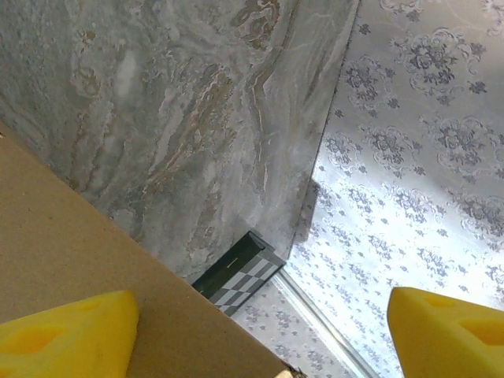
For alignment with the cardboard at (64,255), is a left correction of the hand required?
Yes
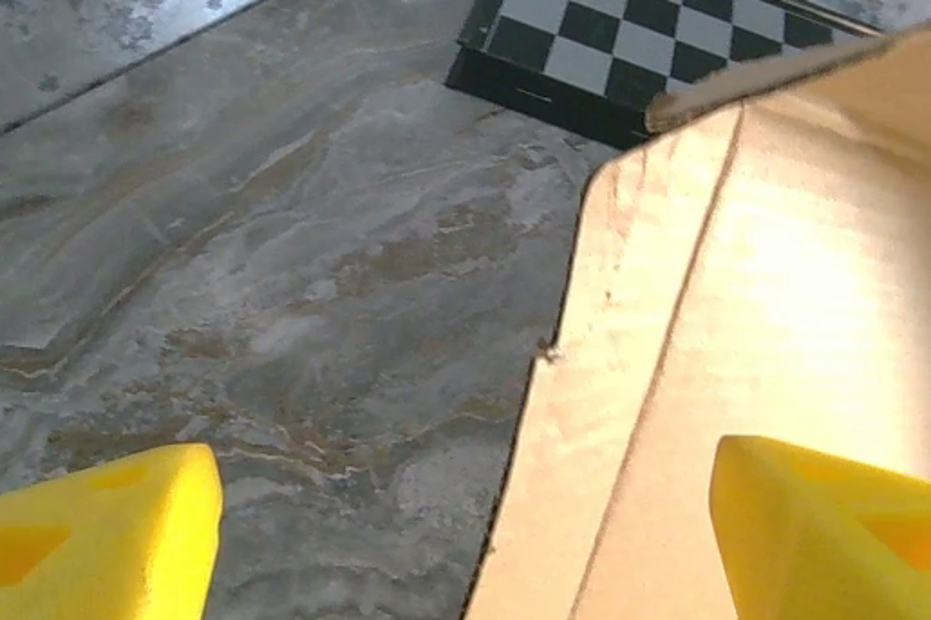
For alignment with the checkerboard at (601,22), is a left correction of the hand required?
No
